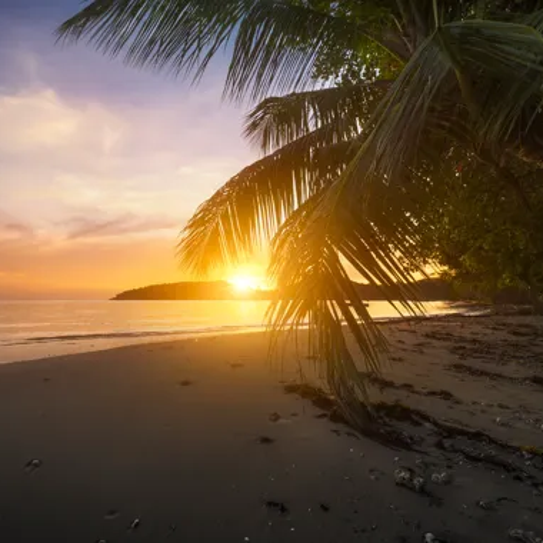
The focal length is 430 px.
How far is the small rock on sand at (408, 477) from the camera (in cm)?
289.8
